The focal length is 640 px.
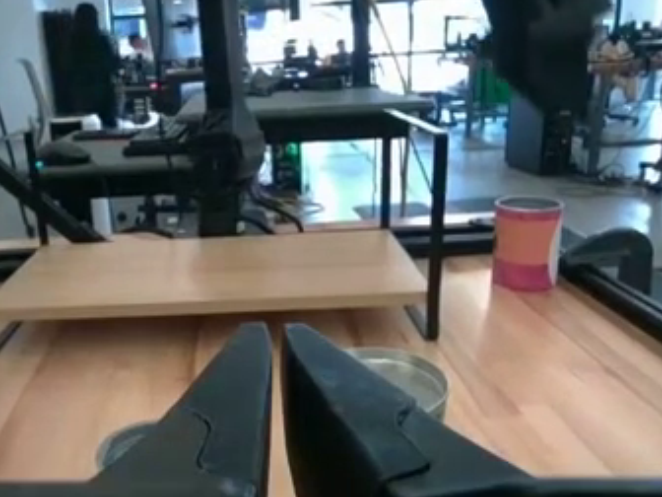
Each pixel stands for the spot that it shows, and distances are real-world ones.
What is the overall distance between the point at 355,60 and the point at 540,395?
4.144ft

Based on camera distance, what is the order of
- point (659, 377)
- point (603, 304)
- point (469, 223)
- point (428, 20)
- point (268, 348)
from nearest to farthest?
point (268, 348)
point (659, 377)
point (603, 304)
point (469, 223)
point (428, 20)

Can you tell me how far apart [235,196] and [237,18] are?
0.196 meters

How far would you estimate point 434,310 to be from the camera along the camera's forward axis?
574mm

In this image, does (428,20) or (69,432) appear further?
(428,20)

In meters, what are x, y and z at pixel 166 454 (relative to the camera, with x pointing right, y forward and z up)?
(-0.016, 0.061, -0.020)

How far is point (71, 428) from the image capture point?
1.424ft

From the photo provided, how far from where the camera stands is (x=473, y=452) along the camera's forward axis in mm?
67

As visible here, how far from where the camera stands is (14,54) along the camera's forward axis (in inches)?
167.17

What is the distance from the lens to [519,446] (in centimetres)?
43.5

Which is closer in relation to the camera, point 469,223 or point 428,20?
point 469,223

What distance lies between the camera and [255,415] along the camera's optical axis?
0.071 meters

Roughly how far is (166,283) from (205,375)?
1.709ft

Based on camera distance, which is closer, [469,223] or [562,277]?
[562,277]

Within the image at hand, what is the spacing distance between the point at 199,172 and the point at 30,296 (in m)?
0.245

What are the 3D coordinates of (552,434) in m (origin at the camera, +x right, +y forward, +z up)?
(0.141, 0.449, -0.121)

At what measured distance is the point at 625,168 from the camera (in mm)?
5011

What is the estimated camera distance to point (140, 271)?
0.613 meters

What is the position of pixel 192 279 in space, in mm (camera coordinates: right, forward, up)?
(-133, 595, -29)

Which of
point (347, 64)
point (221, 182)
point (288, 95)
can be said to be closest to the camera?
point (221, 182)

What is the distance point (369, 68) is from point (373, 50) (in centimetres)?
5.3

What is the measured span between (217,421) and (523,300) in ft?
2.087

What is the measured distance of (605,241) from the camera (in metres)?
0.716
